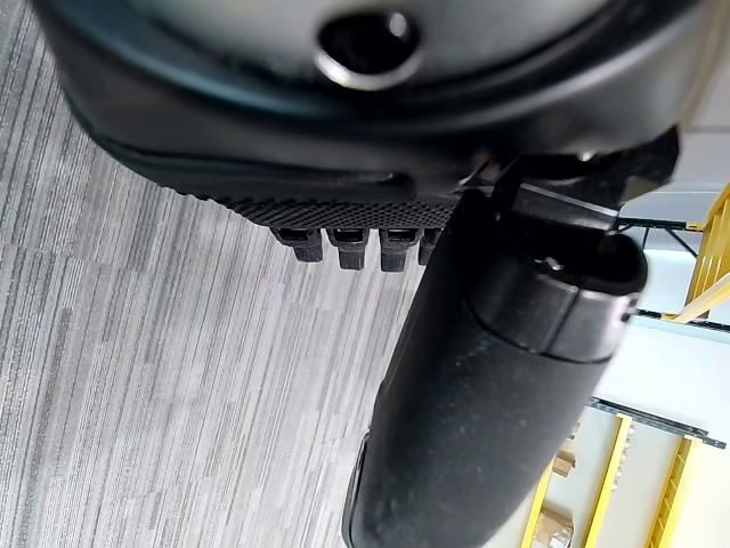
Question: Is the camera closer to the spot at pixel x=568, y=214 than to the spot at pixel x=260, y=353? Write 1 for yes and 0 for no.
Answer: 1

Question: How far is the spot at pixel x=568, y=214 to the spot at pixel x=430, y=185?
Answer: about 2.6 centimetres

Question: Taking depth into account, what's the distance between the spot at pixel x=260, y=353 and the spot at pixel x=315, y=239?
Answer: about 76.0 centimetres

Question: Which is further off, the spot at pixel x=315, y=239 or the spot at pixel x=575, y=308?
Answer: the spot at pixel x=315, y=239

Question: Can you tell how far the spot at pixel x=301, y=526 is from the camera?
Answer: about 117.2 centimetres

